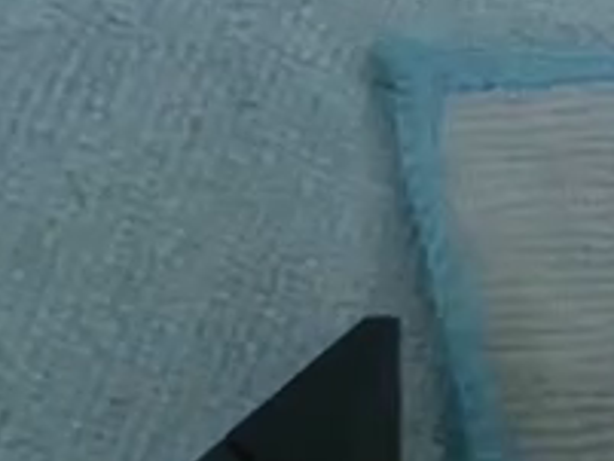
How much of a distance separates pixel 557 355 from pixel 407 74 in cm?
4.0

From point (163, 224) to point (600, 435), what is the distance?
2.38 inches

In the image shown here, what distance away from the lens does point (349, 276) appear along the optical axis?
11.8cm

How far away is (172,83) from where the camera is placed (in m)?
0.114

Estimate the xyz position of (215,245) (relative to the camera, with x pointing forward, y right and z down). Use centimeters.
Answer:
(11.4, -1.0, 0.2)

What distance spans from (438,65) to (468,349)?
0.035 metres

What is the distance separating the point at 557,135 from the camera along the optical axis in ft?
0.413

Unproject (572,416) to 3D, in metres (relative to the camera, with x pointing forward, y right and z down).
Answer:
(0.123, 0.034, 0.024)

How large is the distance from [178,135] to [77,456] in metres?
0.036

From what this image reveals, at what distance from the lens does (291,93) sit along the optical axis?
117 mm

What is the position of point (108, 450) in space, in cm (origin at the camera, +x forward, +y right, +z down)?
(11.0, -2.1, 2.4)

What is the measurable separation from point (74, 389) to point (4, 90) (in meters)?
0.033

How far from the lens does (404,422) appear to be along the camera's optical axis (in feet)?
0.385

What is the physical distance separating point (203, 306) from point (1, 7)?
3.9 centimetres

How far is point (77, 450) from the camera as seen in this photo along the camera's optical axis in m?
0.110

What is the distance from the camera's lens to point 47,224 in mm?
110

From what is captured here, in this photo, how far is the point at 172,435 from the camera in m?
0.112

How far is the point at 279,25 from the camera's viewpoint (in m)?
0.117
